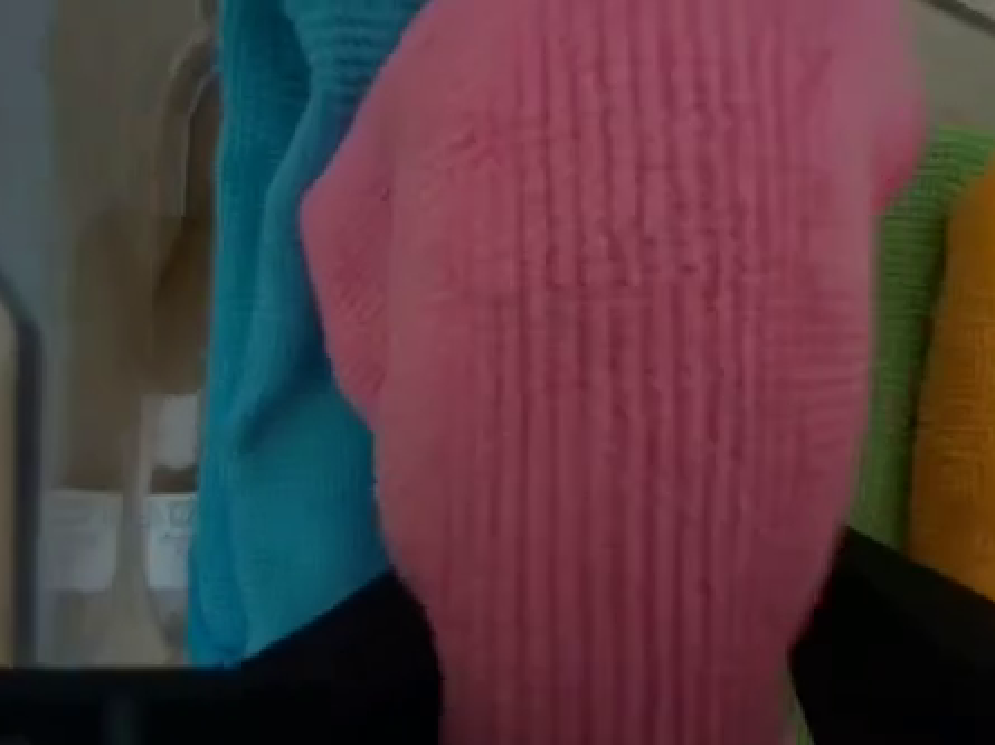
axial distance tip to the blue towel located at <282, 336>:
0.7 centimeters
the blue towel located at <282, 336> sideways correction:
5.5 centimeters left
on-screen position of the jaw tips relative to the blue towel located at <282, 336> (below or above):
below
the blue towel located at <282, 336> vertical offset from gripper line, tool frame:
2.9 centimeters up
